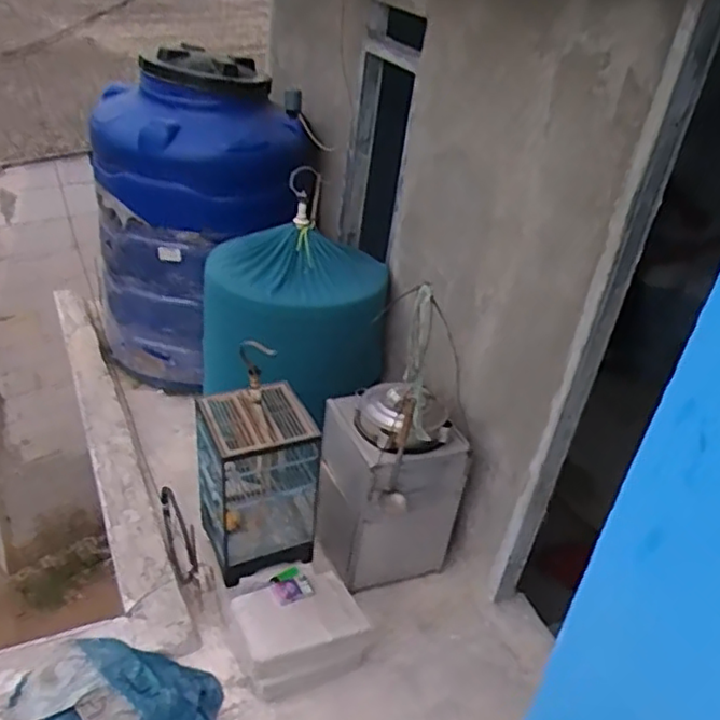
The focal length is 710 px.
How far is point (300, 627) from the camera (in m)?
1.704
